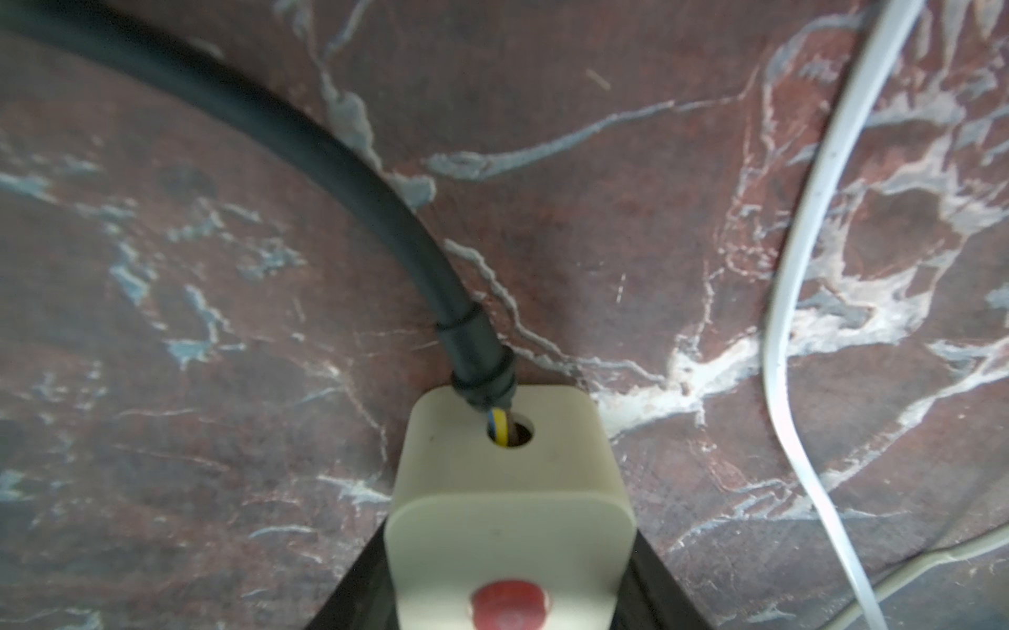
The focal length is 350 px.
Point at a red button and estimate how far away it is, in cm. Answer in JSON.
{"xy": [507, 603], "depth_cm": 6.9}
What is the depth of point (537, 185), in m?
0.069
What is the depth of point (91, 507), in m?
0.088
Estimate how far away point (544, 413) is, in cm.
8.0
